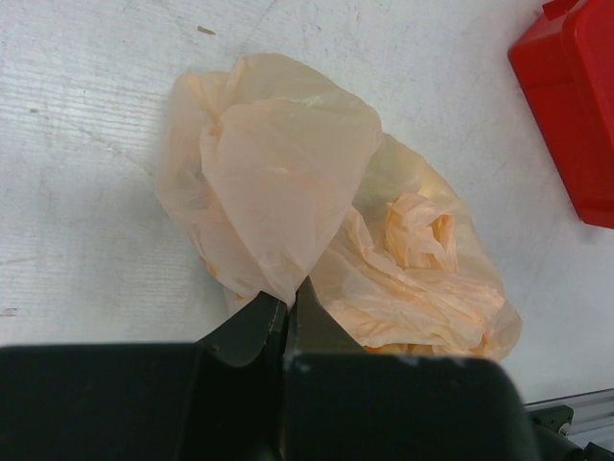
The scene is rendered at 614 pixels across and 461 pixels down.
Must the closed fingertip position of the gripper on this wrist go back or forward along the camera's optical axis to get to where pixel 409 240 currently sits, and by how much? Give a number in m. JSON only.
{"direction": "forward", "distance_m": 0.047}

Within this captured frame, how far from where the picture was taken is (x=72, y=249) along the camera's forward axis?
25.4 centimetres

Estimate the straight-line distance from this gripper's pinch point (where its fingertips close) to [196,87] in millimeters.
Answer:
173

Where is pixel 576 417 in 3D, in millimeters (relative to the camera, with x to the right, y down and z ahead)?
(414, 278, 570)

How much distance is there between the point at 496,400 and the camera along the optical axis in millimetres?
30

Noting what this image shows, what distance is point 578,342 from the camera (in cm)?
54.0

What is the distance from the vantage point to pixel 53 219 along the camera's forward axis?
24.7cm

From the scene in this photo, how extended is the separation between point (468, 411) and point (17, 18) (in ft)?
0.99

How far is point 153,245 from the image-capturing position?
0.905ft

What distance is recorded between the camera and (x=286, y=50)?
292 mm

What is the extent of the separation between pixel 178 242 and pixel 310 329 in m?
0.22

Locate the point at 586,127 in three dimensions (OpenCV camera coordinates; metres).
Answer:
(0.281, -0.107, 0.371)

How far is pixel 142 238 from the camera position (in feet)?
0.89

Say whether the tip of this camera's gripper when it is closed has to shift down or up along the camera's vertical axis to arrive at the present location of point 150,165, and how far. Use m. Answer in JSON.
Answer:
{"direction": "up", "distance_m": 0.066}

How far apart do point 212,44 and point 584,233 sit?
1.695 ft

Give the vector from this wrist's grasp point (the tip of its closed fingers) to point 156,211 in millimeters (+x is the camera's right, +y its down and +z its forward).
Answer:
(-102, -34, 123)

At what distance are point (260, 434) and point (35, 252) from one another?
24.9 cm

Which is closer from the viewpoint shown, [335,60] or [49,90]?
[49,90]

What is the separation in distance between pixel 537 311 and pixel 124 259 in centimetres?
49.0

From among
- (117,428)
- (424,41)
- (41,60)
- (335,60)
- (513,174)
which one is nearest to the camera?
(117,428)

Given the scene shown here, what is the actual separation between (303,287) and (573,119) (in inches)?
15.67

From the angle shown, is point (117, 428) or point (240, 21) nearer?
point (117, 428)

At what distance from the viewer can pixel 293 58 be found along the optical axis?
0.29 m

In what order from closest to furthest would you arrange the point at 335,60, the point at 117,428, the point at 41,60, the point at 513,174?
1. the point at 117,428
2. the point at 41,60
3. the point at 335,60
4. the point at 513,174

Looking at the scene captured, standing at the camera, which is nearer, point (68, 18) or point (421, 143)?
point (68, 18)

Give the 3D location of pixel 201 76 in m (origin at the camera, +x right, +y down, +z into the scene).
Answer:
(-0.072, -0.111, 0.262)

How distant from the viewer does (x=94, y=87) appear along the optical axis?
0.24 m
